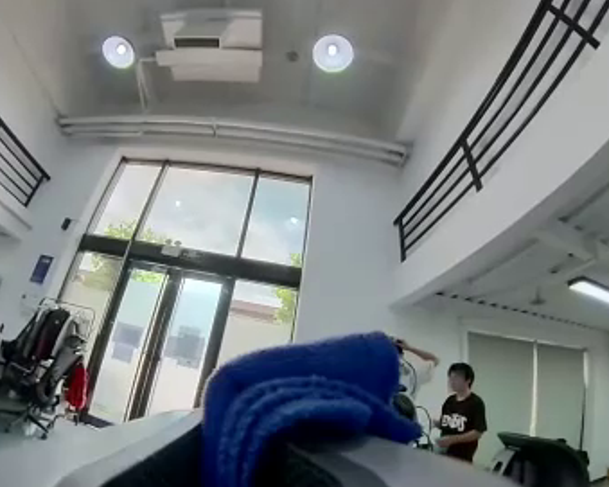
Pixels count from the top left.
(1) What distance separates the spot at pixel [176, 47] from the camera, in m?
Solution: 2.91 m
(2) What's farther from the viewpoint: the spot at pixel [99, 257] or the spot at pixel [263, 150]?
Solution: the spot at pixel [263, 150]
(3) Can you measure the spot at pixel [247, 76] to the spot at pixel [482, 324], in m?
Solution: 4.80 m
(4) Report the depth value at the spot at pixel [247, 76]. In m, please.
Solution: 3.69 m
